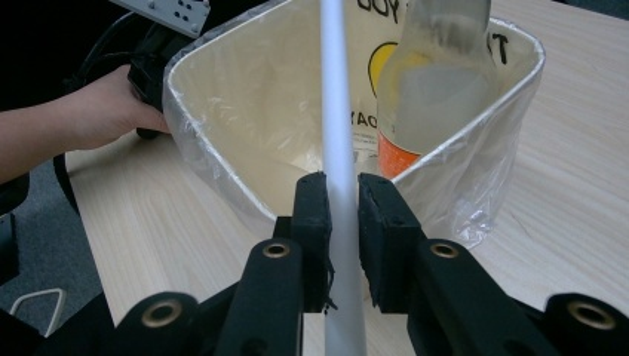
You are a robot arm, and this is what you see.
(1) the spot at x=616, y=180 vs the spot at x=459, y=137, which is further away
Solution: the spot at x=616, y=180
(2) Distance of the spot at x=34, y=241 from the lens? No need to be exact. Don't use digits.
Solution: one hundred twelve centimetres
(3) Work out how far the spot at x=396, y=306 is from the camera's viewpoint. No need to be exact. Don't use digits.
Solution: eight centimetres
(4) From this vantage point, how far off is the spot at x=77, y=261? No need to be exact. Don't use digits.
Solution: one hundred four centimetres
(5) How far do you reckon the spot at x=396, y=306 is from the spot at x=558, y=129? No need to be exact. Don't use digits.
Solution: thirty centimetres
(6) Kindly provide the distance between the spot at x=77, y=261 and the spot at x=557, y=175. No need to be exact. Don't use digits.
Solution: one hundred twenty-seven centimetres
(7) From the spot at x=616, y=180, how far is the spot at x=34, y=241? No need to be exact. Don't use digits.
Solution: one hundred fifty-one centimetres
